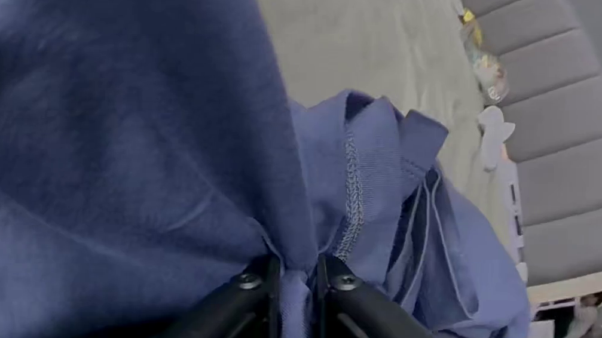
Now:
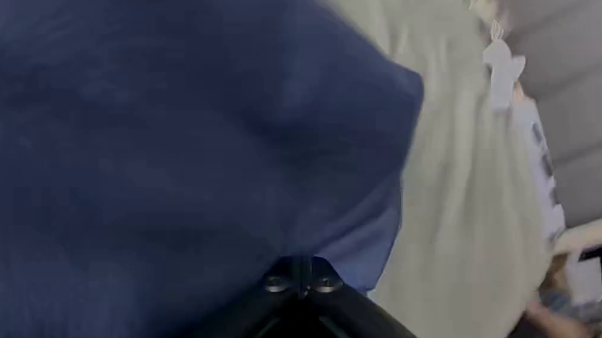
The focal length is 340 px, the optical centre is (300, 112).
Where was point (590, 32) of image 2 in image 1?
[576, 107]
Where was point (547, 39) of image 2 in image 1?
[535, 109]
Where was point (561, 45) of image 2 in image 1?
[548, 114]
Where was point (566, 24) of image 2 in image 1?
[555, 96]
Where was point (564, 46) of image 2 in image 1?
[550, 116]
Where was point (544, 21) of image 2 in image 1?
[536, 90]
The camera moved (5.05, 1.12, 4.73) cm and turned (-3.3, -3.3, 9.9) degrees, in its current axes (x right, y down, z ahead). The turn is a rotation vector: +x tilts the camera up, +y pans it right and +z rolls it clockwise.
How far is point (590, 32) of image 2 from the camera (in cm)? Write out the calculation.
Same point in image 1: (576, 107)
Lens distortion: too large to triangulate
Depth by eye ≈ 58.3 cm
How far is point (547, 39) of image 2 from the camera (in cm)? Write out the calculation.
Same point in image 1: (535, 109)
Lens distortion: too large to triangulate
Depth by eye ≈ 66.0 cm
